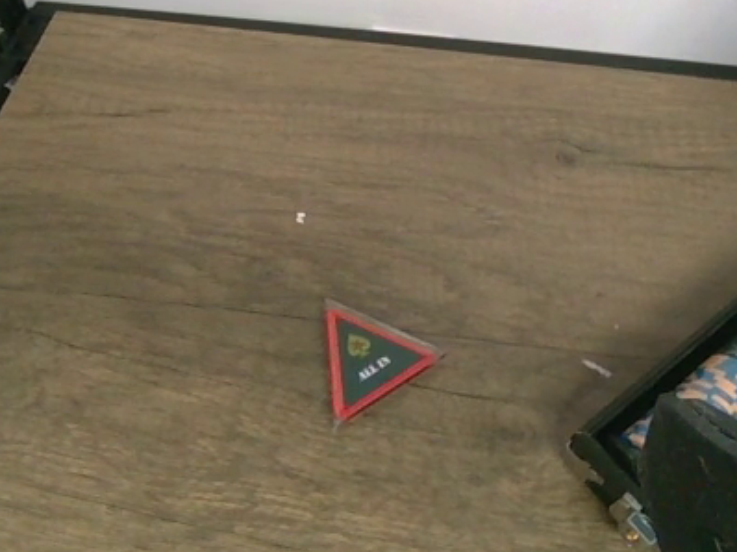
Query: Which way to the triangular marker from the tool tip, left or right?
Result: Right
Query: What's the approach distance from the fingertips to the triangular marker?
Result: 232 mm
